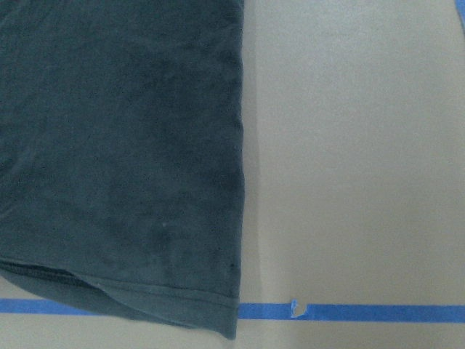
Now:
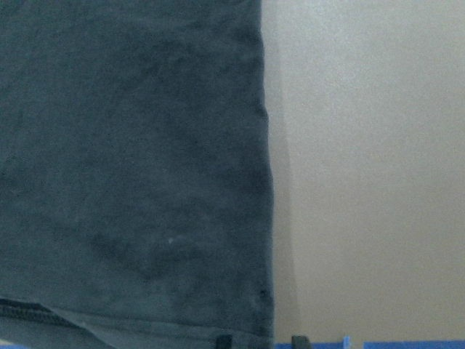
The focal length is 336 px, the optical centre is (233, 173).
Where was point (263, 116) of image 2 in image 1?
[239, 128]
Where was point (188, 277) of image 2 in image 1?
[177, 252]
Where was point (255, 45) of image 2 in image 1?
[235, 66]
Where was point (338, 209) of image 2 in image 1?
[294, 204]
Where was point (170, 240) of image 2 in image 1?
[164, 224]
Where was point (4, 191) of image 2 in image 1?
[34, 182]
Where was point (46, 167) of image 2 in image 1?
[67, 163]
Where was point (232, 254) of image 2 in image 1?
[210, 236]
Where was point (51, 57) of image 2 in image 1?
[68, 70]
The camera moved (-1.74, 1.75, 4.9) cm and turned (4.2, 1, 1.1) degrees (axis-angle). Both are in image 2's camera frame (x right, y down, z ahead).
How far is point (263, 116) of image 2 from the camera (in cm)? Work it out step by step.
Same point in image 1: (239, 128)
Lens distortion: small
Corrected for the turn = (239, 128) rotated by (-4.2, -1, -1.1) degrees = (232, 153)
Parallax in y = 153 − 116 = 37 px
Pixels from centre = 153 − 173 = -20 px
Depth = (focal length × move down − pixels from centre × move ahead) ÷ parallax = (336 × 1.75 − (-20) × 4.9) ÷ 37 = (588 − (-98)) ÷ 37 = 686 ÷ 37 = 18.5 cm
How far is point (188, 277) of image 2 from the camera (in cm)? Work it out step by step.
Same point in image 1: (177, 252)
Lens distortion: small
Corrected for the turn = (177, 252) rotated by (-4.2, -1, -1.1) degrees = (172, 280)
Parallax in x = 172 − 188 = -16 px
Pixels from centre = 172 − 233 = -61 px
Depth = (focal length × move right − pixels from centre × move ahead) ÷ parallax = (336 × (-1.74) − (-61) × 4.9) ÷ (-16) = (-584.64 − (-298.9)) ÷ (-16) = -285.74 ÷ (-16) = 17.9 cm
